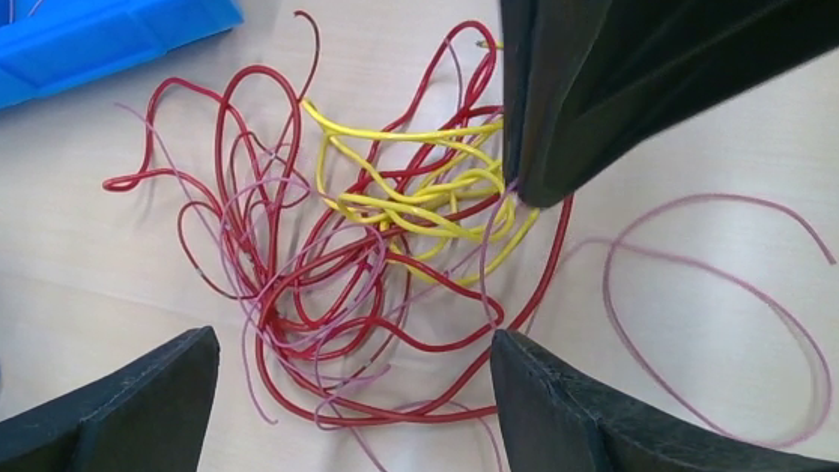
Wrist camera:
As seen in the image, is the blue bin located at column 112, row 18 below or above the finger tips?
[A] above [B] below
[A]
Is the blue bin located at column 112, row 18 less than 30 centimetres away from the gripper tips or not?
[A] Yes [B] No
[A]
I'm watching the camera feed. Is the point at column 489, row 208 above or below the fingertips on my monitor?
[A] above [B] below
[A]
